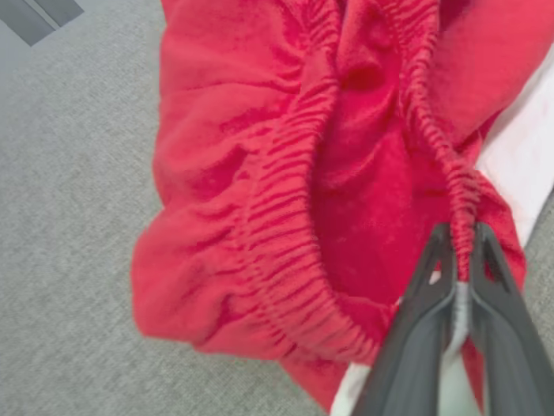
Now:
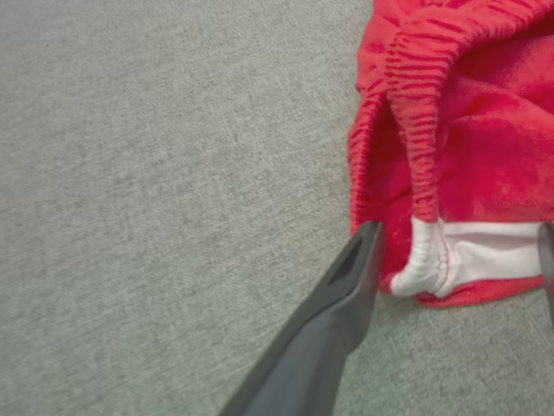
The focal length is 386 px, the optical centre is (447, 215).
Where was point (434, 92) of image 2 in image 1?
moved
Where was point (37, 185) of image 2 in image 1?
out of view
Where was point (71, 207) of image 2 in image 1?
out of view
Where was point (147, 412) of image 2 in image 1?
out of view
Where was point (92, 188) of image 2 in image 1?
out of view
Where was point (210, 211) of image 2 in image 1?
out of view
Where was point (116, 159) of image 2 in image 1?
out of view
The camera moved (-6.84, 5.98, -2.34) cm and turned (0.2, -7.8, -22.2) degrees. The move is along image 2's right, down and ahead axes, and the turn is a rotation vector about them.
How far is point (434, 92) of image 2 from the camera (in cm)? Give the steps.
Same point in image 1: it moved, so can't triangulate
Estimated depth ≈ 9.0 cm
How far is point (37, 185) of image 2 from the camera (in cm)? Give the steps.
Same point in image 1: out of view, so can't triangulate
Estimated depth ≈ 12.5 cm
